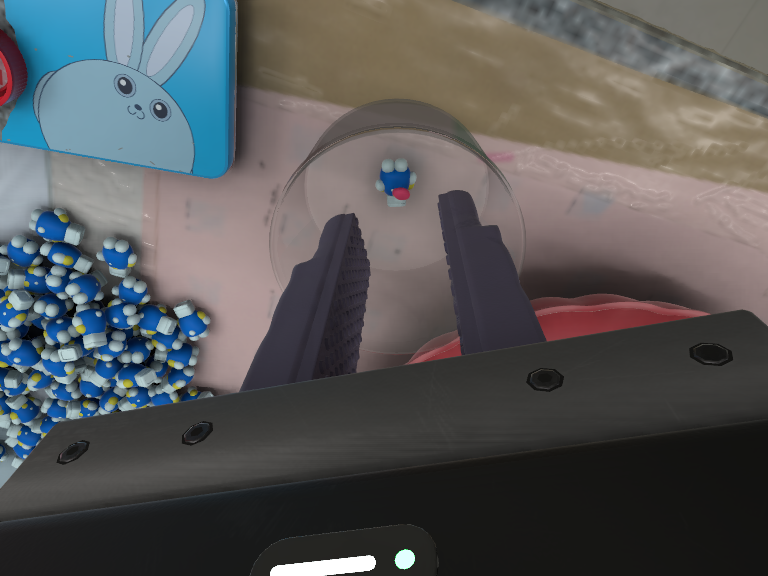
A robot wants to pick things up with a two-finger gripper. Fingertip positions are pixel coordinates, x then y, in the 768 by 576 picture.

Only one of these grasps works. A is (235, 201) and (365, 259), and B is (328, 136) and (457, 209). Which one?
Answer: B

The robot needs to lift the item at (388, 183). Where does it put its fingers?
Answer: [[352, 157], [434, 191]]

